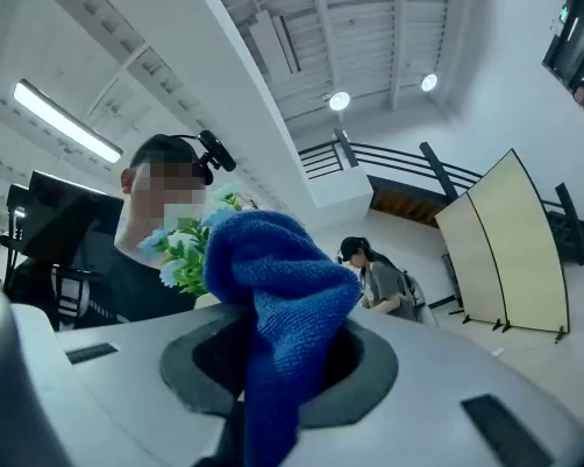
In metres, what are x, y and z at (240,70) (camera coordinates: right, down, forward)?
(-0.341, -1.082, 0.859)

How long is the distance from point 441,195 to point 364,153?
5.723ft

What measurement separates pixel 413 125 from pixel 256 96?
5.293m

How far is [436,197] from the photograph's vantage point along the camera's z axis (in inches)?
108.44

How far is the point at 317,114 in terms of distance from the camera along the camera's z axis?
15.539 ft

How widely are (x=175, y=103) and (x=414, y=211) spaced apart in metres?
4.628

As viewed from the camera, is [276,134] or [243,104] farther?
[276,134]

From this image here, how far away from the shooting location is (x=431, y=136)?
379.5 centimetres

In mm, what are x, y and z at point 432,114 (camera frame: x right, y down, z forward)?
(4357, -3465, 3845)

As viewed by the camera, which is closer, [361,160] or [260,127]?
[260,127]

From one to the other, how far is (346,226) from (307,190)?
211.3 centimetres

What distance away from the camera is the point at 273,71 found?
3225 millimetres

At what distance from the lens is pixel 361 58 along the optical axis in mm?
3079

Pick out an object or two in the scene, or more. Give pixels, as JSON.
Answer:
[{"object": "blue cloth", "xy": [277, 269]}]

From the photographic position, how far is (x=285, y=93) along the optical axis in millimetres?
3952

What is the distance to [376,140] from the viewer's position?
171.26 inches

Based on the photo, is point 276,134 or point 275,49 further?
point 275,49

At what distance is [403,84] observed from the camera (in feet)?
12.074
